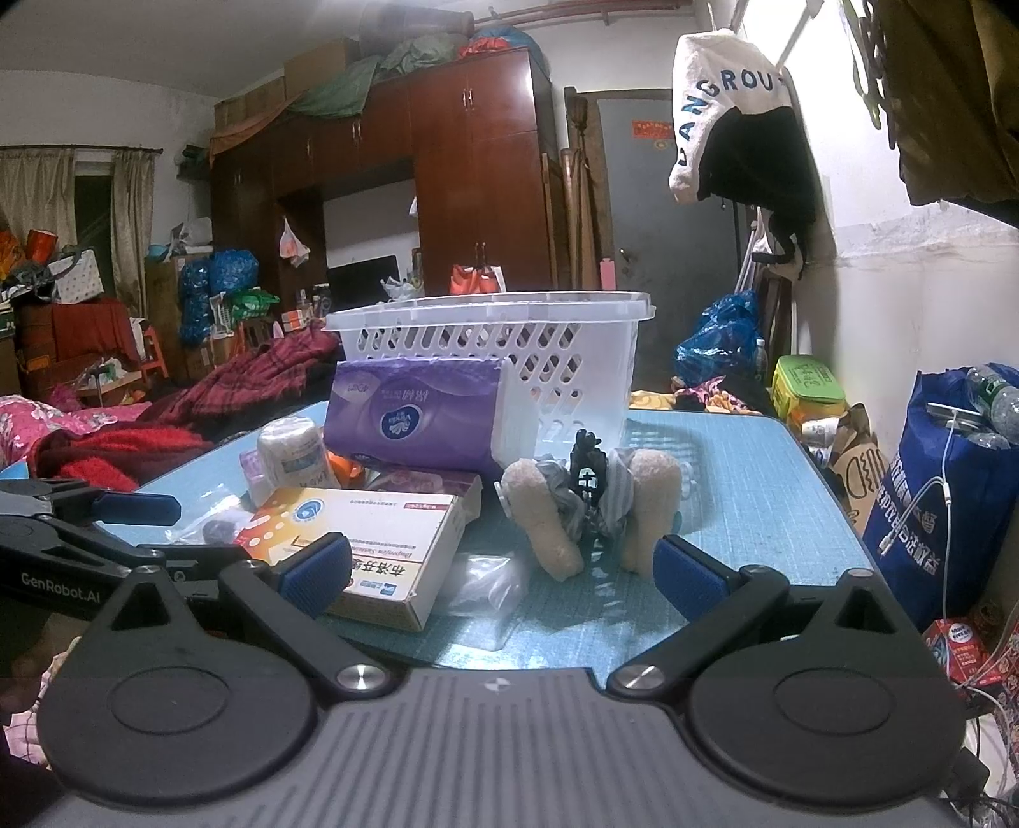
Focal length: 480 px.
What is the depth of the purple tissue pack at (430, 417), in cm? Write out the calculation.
Real size: about 6.7 cm
Endpoints: (426, 467), (437, 357)
Size in pixels = sqrt((437 - 426)^2 + (467 - 357)^2) = 111 px
Depth = focal length * real size / size in pixels = 480 * 6.7 / 111 = 29.0 cm
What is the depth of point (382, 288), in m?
3.024
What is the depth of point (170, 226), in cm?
298.2
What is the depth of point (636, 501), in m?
0.216
